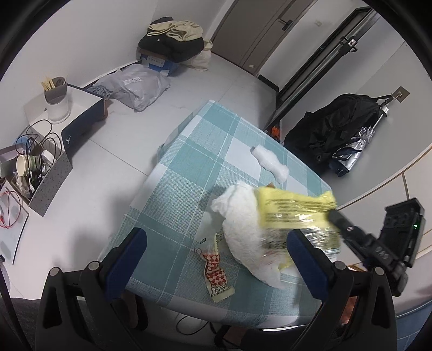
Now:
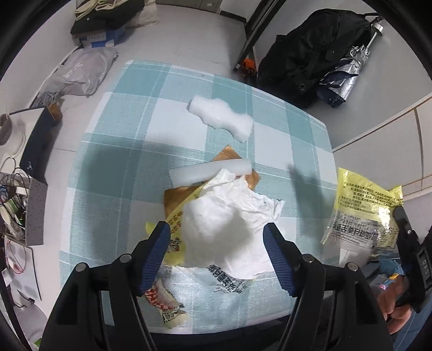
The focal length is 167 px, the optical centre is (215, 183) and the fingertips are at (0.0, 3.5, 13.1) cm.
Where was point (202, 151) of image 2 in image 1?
[257, 180]
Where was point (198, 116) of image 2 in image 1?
[256, 158]
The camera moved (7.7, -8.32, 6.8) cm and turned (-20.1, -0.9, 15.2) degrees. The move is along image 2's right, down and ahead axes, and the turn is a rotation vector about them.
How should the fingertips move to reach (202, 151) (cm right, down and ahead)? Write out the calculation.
Match in image 1: (257, 180)
Lens distortion: small
Corrected for the turn = (257, 180) rotated by (20.1, 0.9, -15.2) degrees = (253, 106)
Disparity in x = 253 - 202 = 51 px
Pixels from centre = 253 - 215 = 38 px
Depth = (focal length * move right - pixels from centre * move ahead) / disparity = (167 * 7.7 - 38 * 6.8) / 51 = (1285.9 - 258.4) / 51 = 1027.5 / 51 = 20.1 cm
Right of the camera = (x - centre x) * depth / focal length = (202 - 215) * 20.1 / 167 = -1.6 cm
Down from the camera = (y - centre y) * depth / focal length = (151 - 183) * 20.1 / 167 = -3.9 cm
From the fingertips = (right, down, depth) - fingertips = (-1.6, -3.9, 20.1) - (0.0, 3.5, 13.1) = (-1.6, -7.4, 7.0) cm
Between the fingers? no
